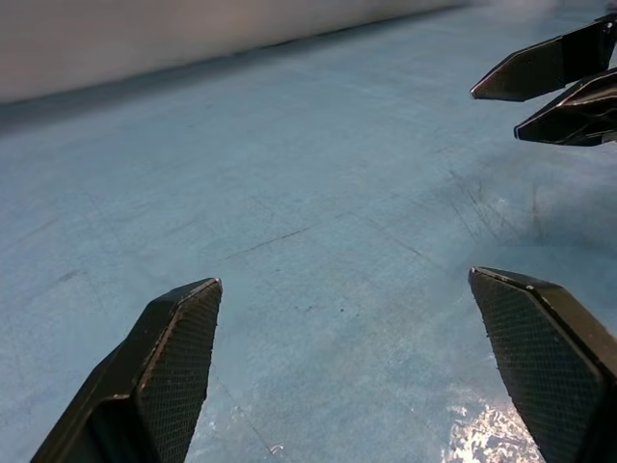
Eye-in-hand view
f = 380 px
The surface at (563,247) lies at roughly 21.2 cm from the camera.
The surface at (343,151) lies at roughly 31.5 cm from the camera.
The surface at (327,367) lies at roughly 16.3 cm from the camera.
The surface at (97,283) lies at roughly 21.8 cm from the camera.
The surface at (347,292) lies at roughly 19.8 cm from the camera.
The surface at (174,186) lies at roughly 29.5 cm from the camera.
